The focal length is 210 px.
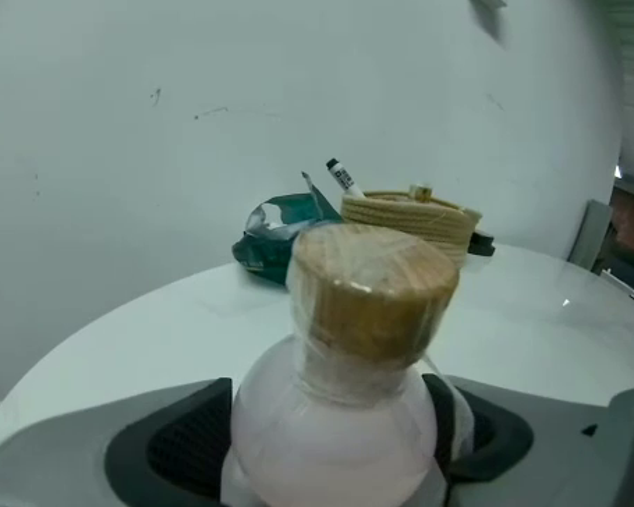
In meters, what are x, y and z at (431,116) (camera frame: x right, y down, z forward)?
(0.191, -0.242, 0.306)

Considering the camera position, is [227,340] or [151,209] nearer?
[227,340]

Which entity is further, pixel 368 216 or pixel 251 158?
pixel 251 158

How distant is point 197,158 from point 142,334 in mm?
232

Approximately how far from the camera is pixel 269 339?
139mm

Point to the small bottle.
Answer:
(335,438)

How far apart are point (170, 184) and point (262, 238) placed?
0.197 meters

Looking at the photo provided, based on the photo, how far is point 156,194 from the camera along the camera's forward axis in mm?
259

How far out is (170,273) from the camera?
0.305 metres

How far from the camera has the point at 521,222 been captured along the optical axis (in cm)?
45.6

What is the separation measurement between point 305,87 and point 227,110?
109mm

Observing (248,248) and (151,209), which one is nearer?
(248,248)

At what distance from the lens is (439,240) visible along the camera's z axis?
22.5cm

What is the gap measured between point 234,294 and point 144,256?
221 mm

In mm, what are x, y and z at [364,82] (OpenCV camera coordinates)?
(66, -256, 267)

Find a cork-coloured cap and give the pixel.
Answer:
(374, 289)

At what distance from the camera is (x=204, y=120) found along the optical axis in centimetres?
24.2

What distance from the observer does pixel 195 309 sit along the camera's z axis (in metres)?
0.164

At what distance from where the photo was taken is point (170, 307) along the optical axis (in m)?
0.164
